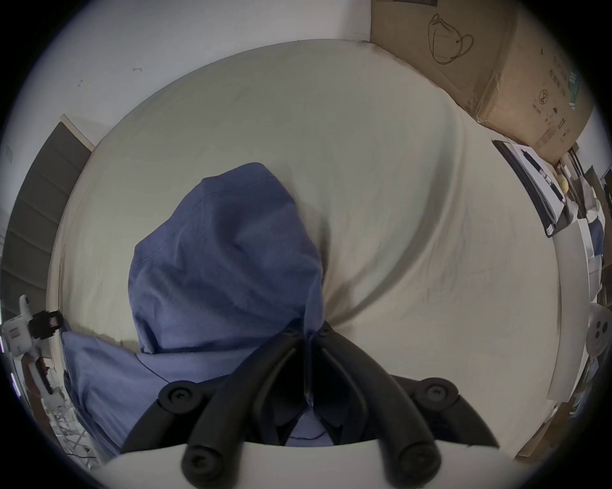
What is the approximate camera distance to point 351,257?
0.106m

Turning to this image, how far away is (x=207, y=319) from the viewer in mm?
118

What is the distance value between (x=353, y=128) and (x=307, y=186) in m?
0.082

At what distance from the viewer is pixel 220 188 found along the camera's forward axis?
5.25 inches

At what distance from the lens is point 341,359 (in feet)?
0.208

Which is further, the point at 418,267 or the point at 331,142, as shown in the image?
the point at 331,142

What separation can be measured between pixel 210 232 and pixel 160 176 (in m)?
0.116

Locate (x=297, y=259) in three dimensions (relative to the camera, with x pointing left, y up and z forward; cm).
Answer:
(0.5, -0.9, 11.1)

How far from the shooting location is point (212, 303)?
0.122m

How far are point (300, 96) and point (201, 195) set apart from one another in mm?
165

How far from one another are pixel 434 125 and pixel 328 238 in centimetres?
19.4

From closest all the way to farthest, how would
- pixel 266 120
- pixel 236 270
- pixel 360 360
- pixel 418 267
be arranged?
pixel 360 360 → pixel 418 267 → pixel 236 270 → pixel 266 120

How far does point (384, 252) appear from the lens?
0.105 meters

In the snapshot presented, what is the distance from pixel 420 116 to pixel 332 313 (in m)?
0.233

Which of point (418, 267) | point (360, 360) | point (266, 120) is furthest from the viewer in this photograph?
point (266, 120)

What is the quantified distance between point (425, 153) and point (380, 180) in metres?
0.065

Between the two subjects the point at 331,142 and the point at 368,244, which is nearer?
the point at 368,244

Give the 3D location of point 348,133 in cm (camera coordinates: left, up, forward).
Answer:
(-3.8, 10.0, 14.1)

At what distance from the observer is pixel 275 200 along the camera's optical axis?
0.126 metres

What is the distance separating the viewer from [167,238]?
13.6 cm

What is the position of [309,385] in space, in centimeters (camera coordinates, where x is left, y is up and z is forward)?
(-0.2, -7.8, 8.1)

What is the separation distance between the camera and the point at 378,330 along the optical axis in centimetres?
9.0
